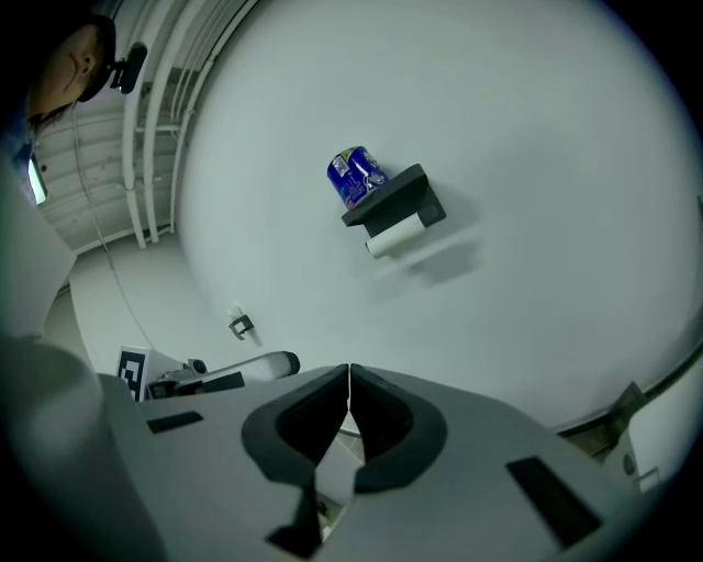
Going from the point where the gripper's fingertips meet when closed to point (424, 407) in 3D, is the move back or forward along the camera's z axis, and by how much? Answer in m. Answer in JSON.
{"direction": "back", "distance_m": 0.049}

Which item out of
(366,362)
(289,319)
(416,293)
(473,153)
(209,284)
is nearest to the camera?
(473,153)

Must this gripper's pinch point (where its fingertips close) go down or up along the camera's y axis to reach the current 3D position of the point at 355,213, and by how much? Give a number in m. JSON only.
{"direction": "up", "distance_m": 0.178}

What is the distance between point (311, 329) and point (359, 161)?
23.10 inches

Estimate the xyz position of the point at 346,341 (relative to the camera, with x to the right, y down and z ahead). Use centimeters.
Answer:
(-1.4, 21.2, 56.3)

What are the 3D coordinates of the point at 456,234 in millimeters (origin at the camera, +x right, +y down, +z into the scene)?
(213, -96, 295)

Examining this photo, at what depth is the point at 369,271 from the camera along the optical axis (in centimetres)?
42.4

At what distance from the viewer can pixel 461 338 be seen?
14.04 inches

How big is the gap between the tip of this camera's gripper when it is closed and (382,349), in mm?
433

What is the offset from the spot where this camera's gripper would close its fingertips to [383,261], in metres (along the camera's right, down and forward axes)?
(0.088, -0.101, 0.289)

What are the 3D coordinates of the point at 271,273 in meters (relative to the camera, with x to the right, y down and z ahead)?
(-0.325, -0.032, 0.647)

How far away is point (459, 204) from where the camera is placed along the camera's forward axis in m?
0.273

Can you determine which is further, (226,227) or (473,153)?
(226,227)

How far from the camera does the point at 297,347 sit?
2.487 ft

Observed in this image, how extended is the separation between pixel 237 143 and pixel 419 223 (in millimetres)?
814

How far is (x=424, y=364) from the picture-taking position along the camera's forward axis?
1.432ft

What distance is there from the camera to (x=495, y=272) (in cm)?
27.6

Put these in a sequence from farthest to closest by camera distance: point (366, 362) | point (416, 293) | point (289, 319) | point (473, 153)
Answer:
1. point (289, 319)
2. point (366, 362)
3. point (416, 293)
4. point (473, 153)

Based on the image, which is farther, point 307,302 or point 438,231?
point 307,302

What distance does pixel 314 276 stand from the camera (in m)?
0.528

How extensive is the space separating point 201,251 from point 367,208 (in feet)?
4.992

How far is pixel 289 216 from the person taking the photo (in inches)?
19.51

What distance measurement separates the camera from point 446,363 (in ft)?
1.309

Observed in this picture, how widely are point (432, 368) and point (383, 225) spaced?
421mm

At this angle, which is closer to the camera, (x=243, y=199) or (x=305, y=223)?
(x=305, y=223)

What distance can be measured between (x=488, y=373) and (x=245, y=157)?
110.8 centimetres

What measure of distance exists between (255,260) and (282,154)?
0.454 meters
